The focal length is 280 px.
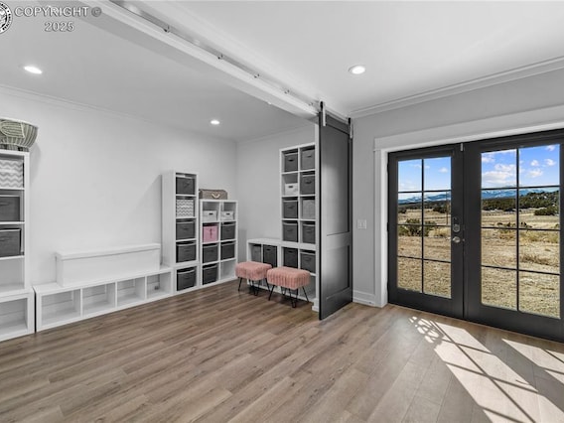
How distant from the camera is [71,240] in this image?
381 cm

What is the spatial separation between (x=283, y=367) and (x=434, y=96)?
327 centimetres

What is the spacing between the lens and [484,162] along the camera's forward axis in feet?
9.76

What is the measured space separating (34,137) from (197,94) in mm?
1843

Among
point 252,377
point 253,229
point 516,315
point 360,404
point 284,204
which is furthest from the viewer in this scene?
point 253,229

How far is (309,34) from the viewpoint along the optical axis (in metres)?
2.21

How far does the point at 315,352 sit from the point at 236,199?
12.8ft

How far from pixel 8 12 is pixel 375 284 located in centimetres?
430

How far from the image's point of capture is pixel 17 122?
311cm

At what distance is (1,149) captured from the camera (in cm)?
310

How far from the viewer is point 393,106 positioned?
11.4ft

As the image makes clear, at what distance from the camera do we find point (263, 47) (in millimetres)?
2393

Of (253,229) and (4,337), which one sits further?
(253,229)

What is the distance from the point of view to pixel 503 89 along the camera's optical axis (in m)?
2.76

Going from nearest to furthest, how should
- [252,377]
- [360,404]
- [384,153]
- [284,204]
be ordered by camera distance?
1. [360,404]
2. [252,377]
3. [384,153]
4. [284,204]

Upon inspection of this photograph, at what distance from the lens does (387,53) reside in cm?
243

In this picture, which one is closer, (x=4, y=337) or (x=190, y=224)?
(x=4, y=337)

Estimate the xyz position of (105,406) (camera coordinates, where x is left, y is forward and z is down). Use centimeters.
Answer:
(118, 194, 131)

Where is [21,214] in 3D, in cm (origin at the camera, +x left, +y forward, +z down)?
(284, 320, 4)

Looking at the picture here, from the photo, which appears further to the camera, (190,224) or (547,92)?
(190,224)

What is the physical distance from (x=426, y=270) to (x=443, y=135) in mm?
1624

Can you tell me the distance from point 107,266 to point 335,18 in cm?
381

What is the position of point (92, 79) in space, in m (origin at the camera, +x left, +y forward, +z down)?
(2.02, 3.11, -1.41)
